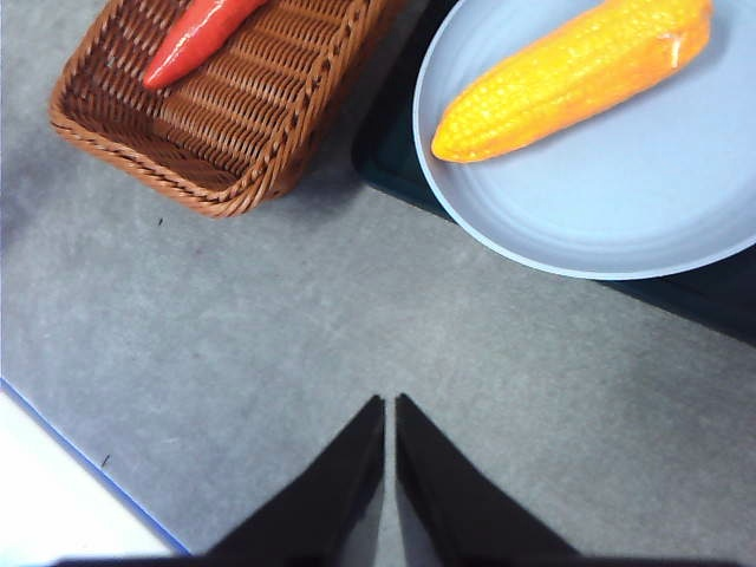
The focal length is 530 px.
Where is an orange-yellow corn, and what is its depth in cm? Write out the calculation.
Location: (575, 77)
Opposite edges: (548, 34), (592, 115)
Apparent size = √((592 − 548)² + (115 − 34)²) = 92 px
True size ≈ 4.3 cm
Distance = focal length × true size / apparent size = 530 × 4.3 / 92 = 24.8 cm
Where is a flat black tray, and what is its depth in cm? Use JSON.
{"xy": [390, 147], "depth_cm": 31.4}
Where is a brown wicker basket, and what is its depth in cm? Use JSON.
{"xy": [238, 118], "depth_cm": 34.6}
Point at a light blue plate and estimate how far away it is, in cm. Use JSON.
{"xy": [614, 201], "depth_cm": 26.0}
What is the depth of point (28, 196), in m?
0.419
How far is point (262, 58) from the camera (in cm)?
35.2
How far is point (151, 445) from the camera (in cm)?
31.9
